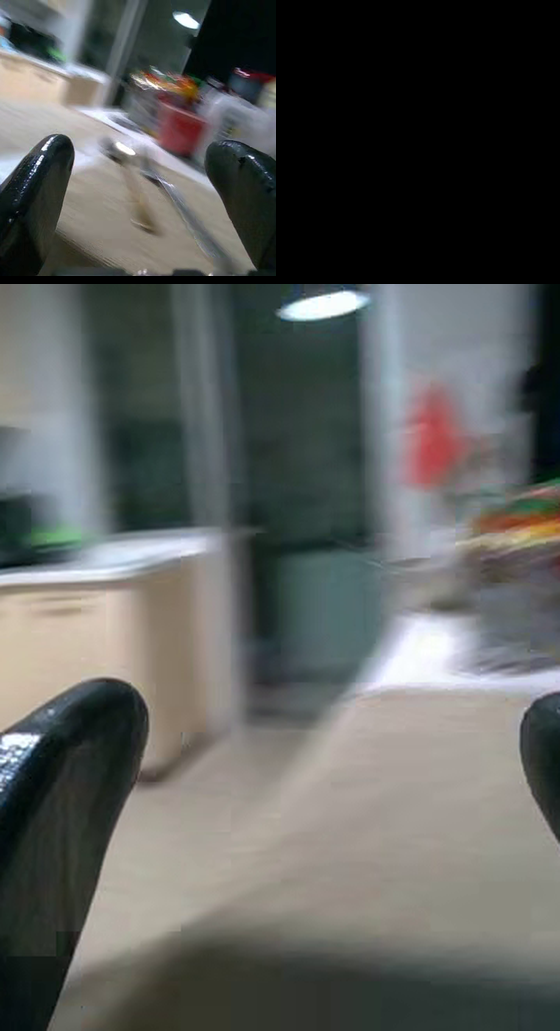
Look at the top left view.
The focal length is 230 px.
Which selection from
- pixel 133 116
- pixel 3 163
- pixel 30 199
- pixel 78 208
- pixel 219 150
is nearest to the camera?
pixel 30 199

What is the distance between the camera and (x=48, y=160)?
0.073 metres

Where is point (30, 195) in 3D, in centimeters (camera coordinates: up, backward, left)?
(-1.5, -5.9, 2.8)

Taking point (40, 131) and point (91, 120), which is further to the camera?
point (91, 120)

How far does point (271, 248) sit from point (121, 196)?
0.146 meters

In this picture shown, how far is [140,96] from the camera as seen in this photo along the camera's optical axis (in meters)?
0.514

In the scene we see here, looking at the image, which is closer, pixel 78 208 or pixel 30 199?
pixel 30 199

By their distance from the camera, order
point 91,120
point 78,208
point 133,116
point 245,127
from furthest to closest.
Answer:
point 133,116, point 91,120, point 245,127, point 78,208

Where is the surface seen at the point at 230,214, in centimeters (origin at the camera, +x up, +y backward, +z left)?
(-2.8, -9.0, -3.5)

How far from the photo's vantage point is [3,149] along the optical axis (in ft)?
0.675

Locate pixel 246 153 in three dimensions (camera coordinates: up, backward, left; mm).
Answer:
(-5, -81, -36)

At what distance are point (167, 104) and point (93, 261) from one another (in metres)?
0.344

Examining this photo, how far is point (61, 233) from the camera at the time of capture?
0.134 m

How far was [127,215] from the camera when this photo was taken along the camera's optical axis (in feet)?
0.584

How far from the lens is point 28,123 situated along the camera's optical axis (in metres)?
0.302

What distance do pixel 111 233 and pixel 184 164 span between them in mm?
245

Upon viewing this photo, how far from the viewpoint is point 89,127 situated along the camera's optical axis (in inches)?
15.26

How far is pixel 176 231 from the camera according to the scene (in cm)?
18.3

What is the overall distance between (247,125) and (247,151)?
34.2 cm

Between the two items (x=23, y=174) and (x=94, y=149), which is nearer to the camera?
(x=23, y=174)

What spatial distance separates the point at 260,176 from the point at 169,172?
24.5cm

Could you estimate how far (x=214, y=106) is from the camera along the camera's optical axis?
0.386 metres

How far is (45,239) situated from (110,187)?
0.469 ft
